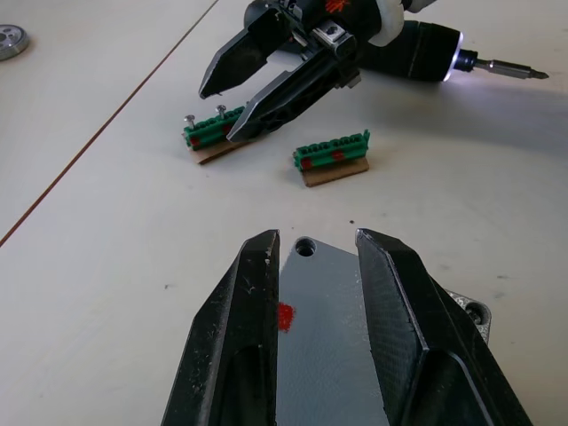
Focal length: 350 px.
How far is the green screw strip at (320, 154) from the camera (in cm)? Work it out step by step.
Actual span ≈ 4.8 cm
Edges: (295, 161), (368, 142)
Apparent span = √((368 - 295)² + (161 - 142)²) = 75 px
Distance from the camera = focal length · actual span / apparent span = 350 · 4.8 / 75 = 22.4 cm
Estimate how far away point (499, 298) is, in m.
0.179
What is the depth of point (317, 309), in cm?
12.0
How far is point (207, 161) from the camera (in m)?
0.233
